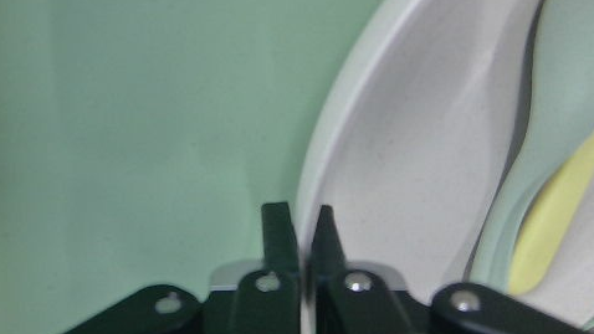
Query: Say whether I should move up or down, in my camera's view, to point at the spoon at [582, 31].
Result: up
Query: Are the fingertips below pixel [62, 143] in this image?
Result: yes
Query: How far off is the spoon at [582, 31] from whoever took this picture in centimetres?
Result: 16.0 cm
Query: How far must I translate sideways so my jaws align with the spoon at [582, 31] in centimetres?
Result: right by 7.8 cm
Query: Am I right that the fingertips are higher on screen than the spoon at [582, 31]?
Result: no
